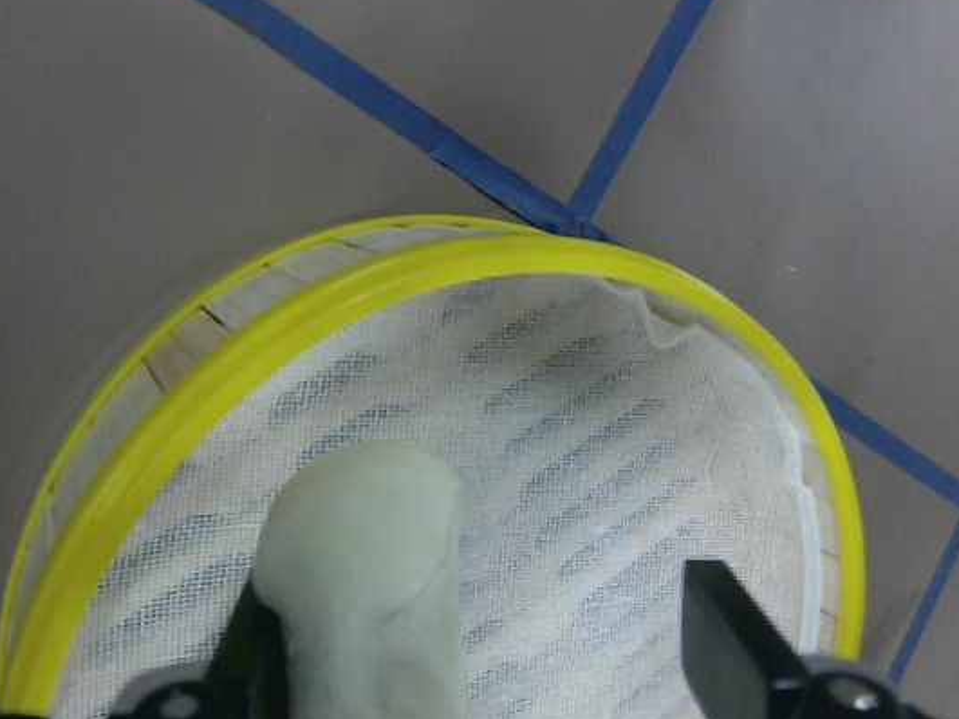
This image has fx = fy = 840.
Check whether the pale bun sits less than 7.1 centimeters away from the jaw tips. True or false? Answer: True.
